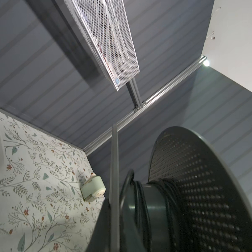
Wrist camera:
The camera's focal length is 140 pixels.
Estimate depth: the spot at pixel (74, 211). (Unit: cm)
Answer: Maybe 45.9 cm.
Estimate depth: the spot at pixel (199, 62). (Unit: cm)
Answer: Maybe 92.6 cm.
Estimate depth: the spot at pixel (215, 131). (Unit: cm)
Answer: Maybe 77.0 cm.
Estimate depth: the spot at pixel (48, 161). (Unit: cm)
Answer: Maybe 49.1 cm.
